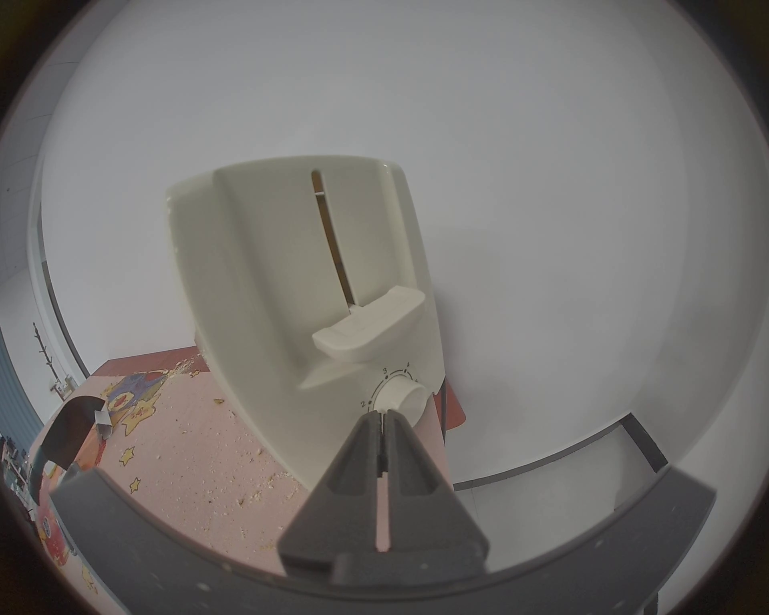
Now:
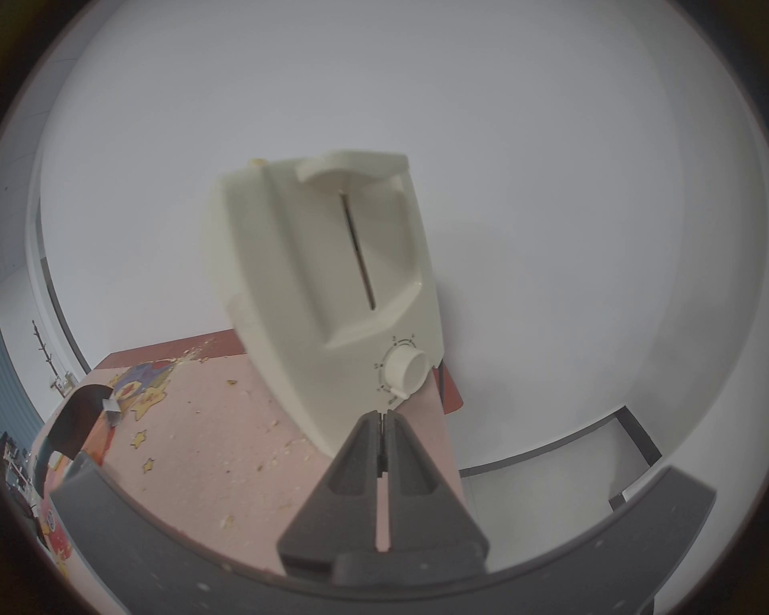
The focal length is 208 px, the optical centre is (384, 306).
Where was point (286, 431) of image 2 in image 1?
[271, 462]
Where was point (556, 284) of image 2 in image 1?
[563, 292]
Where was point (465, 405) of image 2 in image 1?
[467, 419]
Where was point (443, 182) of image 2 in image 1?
[444, 186]
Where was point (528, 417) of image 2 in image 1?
[533, 428]
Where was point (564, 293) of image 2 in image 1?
[572, 302]
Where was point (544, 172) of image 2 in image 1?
[551, 174]
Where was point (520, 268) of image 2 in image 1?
[526, 276]
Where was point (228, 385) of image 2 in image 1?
[215, 405]
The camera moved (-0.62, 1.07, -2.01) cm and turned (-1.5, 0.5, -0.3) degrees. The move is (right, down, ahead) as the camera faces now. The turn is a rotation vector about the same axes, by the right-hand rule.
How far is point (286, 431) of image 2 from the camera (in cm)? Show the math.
Same point in image 1: (271, 462)
Lens distortion: too large to triangulate
Estimated depth ≈ 13.6 cm
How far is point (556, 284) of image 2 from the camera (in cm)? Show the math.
Same point in image 1: (563, 292)
Lens distortion: too large to triangulate
Estimated depth ≈ 29.9 cm
